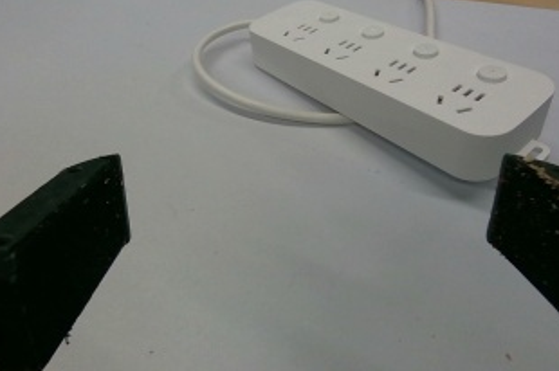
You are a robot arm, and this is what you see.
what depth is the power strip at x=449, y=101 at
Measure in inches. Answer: 7.9 inches.
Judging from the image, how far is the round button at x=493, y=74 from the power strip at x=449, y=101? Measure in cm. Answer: 3.2 centimetres.
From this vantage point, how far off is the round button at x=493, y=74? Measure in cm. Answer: 20.9 centimetres.
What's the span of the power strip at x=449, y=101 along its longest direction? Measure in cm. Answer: 19.3 centimetres.
